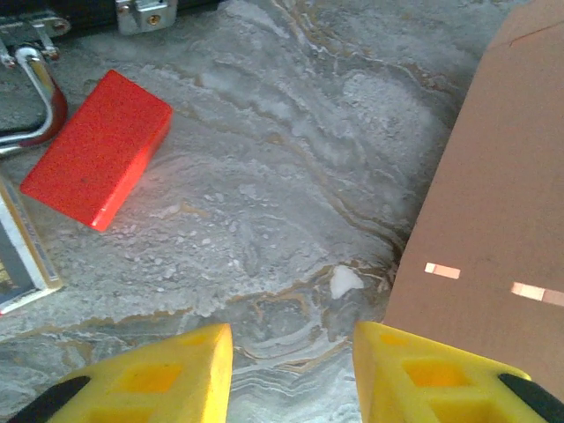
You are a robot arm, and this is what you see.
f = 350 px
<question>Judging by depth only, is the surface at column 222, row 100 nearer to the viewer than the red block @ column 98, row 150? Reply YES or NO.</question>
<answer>NO.</answer>
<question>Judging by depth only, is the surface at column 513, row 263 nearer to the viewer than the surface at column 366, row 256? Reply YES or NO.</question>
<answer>YES.</answer>
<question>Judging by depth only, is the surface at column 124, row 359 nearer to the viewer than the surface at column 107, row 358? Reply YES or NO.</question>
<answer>YES.</answer>
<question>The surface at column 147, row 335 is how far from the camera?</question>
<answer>6.3 inches.</answer>
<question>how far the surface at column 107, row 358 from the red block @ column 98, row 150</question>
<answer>3.7 inches.</answer>
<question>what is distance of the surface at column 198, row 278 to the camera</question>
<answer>6.8 inches.</answer>
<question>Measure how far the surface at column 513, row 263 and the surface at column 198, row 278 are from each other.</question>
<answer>5.7 inches.</answer>
